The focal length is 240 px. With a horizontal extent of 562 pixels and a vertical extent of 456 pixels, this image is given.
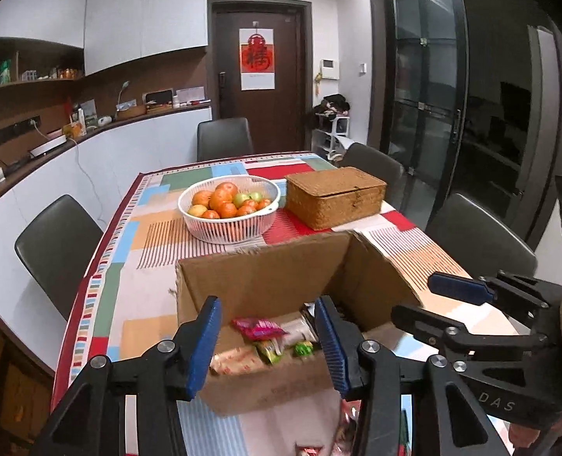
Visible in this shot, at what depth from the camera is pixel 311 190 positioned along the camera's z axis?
0.551 metres

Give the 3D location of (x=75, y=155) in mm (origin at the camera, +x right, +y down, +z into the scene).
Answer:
(-1212, -456, 984)

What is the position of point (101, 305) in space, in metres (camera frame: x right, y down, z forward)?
(-0.346, 0.147, 0.349)

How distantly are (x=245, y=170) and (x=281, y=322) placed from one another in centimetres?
73.1

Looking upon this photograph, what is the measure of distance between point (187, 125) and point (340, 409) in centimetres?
192.2

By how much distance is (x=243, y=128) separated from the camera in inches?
62.64

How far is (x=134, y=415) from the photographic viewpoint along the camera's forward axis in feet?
0.661

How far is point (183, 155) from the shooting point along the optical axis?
1754 millimetres

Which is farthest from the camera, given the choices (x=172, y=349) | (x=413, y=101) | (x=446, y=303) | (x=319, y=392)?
(x=413, y=101)

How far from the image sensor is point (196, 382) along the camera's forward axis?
0.224 ft

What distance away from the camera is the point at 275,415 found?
23.2cm

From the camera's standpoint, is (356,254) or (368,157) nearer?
(356,254)

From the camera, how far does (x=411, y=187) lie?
163.3 centimetres

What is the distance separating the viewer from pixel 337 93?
2.115m

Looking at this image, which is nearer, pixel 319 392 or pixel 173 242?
pixel 319 392

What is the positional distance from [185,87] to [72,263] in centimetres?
174.4

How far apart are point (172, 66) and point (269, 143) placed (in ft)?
4.180

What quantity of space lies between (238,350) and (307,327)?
0.102 m

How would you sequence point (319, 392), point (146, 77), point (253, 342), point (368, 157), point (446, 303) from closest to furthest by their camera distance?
1. point (319, 392)
2. point (253, 342)
3. point (446, 303)
4. point (368, 157)
5. point (146, 77)

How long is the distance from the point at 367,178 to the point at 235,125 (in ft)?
4.054

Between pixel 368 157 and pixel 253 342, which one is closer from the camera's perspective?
pixel 253 342

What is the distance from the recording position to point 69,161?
933 mm

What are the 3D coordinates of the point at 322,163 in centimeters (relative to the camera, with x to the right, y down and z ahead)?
(18.4, -28.7, 103.2)
